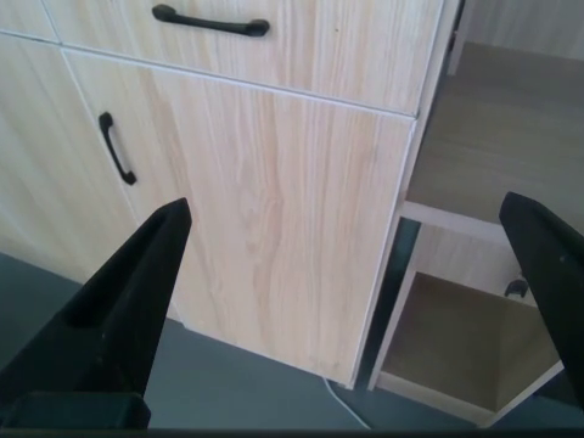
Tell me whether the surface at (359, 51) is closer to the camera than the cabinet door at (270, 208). Yes
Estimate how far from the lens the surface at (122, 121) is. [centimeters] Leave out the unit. 60.2
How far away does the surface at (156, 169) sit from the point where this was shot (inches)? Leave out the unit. 25.8
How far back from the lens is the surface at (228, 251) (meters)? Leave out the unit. 0.750
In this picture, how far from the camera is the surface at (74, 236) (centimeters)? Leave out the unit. 105.1
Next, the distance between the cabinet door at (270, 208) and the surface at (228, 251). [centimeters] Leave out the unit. 18.3
